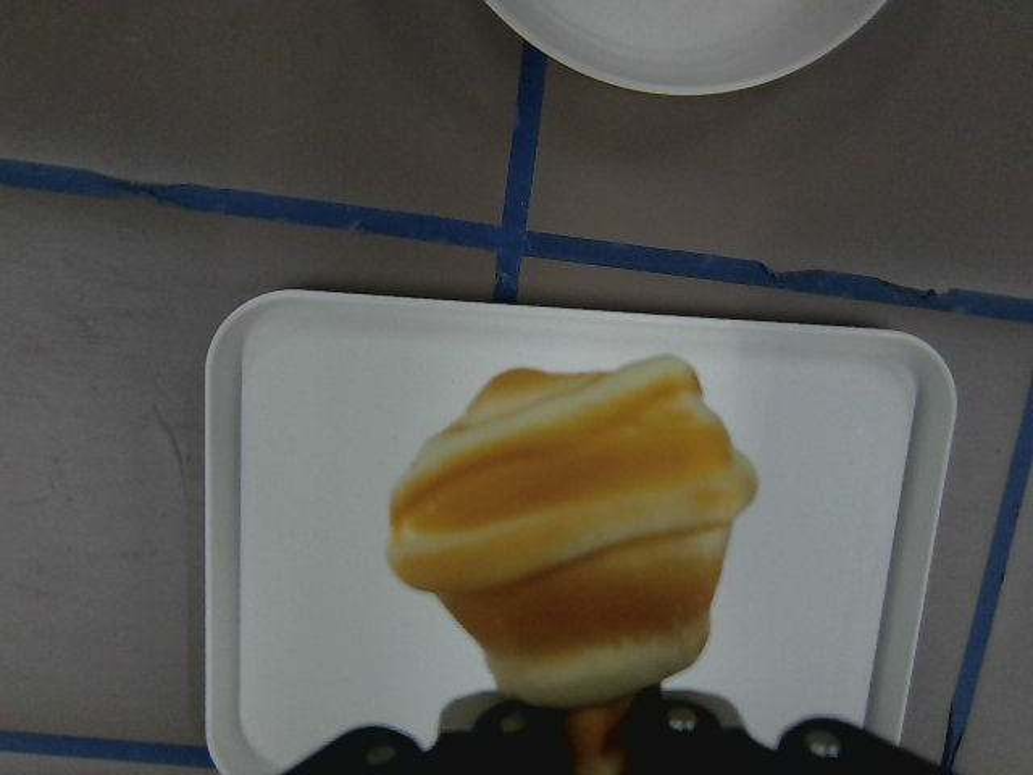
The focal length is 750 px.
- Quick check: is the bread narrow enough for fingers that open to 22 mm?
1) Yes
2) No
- 2
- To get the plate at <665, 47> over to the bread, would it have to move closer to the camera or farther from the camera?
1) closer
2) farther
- 1
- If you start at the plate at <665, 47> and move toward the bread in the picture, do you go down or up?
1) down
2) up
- 1
